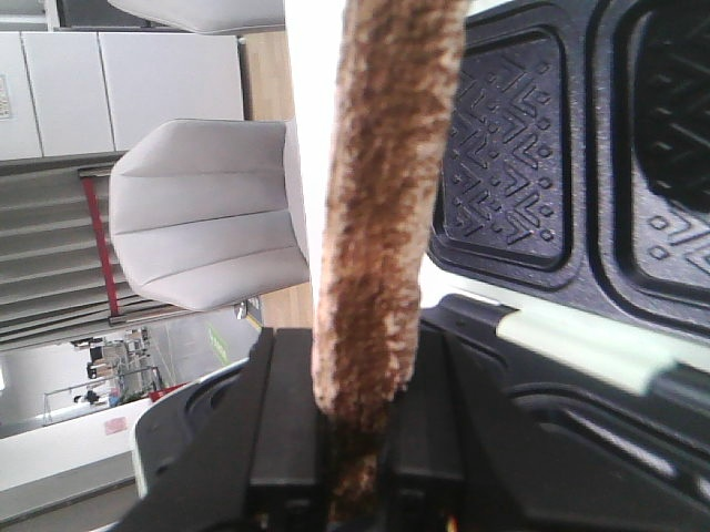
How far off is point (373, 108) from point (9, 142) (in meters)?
3.045

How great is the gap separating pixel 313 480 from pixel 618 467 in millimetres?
141

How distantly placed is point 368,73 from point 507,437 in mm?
54

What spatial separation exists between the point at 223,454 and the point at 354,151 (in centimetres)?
4.6

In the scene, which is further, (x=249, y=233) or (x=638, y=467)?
(x=249, y=233)

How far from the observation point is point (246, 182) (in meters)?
1.497

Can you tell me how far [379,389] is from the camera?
0.292ft

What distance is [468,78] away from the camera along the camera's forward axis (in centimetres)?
28.8

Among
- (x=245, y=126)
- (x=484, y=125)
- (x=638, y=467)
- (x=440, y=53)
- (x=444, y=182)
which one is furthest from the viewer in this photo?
(x=245, y=126)

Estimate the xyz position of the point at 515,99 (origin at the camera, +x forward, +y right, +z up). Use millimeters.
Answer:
(261, 76, 68)

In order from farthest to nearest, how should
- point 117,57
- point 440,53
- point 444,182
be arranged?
point 117,57
point 444,182
point 440,53

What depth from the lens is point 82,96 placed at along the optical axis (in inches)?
105.98

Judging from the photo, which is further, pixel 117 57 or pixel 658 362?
pixel 117 57

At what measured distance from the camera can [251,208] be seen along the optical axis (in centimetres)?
152.3

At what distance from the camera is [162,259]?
1430 millimetres

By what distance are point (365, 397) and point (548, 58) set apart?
0.653ft

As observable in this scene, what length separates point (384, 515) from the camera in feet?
0.276

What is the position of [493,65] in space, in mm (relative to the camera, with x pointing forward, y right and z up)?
(270, 68, 86)

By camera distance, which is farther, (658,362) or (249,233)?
(249,233)

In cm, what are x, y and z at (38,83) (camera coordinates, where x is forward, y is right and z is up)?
(258.1, -149.4, 74.2)

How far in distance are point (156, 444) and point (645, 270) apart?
0.210m

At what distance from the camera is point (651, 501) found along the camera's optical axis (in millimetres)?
67

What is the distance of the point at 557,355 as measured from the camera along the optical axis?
231 mm
